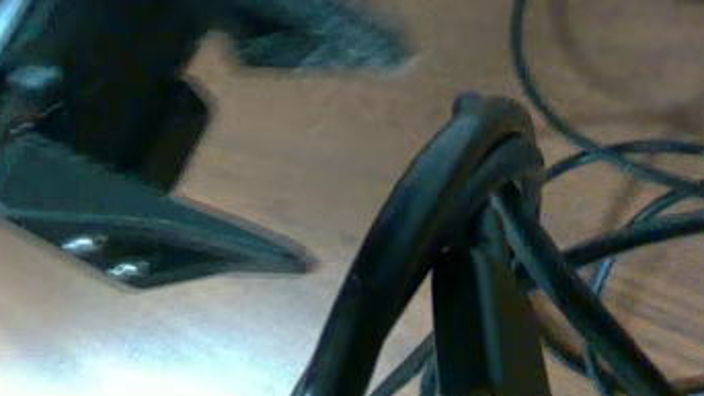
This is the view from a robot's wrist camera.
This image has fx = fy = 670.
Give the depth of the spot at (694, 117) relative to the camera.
Somewhere near 31.0 centimeters.

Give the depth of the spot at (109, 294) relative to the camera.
Somewhere near 53.0 centimeters.

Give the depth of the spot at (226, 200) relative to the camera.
Somewhere near 47.2 centimeters.

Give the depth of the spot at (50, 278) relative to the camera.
Somewhere near 58.8 centimeters.

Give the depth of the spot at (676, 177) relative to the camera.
Somewhere near 30.8 centimeters.

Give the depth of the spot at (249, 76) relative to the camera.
Somewhere near 48.5 centimeters.

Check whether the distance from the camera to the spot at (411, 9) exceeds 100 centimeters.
No

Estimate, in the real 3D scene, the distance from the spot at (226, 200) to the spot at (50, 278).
Just about 23.1 centimeters.

